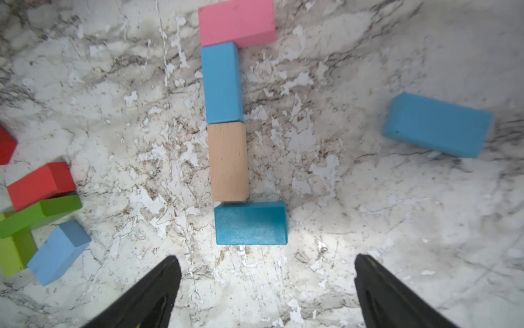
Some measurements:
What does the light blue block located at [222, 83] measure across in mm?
31 millimetres wide.

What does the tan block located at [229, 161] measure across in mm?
32 millimetres wide.

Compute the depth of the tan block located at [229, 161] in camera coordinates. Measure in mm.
I'd estimate 149 millimetres.

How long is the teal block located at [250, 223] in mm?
Best guess, 59 millimetres.

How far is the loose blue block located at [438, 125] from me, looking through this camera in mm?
Maybe 126 millimetres.

